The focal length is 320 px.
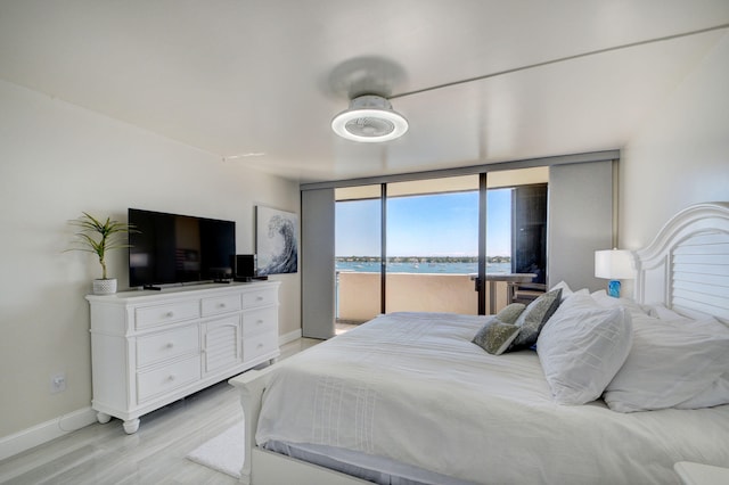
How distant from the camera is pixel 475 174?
4.18 m

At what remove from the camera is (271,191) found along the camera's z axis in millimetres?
4516

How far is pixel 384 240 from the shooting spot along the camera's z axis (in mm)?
4707

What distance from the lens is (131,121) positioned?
2.69 metres

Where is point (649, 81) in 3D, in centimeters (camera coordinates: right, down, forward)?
(182, -103, 203)

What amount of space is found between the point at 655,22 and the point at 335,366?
225 centimetres

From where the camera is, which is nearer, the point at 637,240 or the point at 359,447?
the point at 359,447

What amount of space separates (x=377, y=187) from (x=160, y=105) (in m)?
3.13

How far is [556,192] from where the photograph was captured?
368 centimetres

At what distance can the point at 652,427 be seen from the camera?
113cm

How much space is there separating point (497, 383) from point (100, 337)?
110 inches

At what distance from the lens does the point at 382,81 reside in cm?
202

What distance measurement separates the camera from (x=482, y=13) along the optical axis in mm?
1445

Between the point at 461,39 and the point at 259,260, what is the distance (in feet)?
11.4

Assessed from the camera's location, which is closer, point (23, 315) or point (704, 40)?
point (704, 40)

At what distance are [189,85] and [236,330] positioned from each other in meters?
2.27

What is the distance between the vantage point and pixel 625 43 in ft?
5.43

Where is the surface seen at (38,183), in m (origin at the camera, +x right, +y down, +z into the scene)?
(-2.29, -0.41, 2.23)

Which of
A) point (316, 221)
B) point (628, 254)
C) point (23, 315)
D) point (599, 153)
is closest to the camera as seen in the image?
point (23, 315)

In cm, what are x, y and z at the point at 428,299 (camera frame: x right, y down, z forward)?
(113, 101, 562)

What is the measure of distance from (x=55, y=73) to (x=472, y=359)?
3016mm

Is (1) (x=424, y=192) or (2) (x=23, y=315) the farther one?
(1) (x=424, y=192)

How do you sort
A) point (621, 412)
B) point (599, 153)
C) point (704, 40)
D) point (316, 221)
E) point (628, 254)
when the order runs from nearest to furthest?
point (621, 412), point (704, 40), point (628, 254), point (599, 153), point (316, 221)
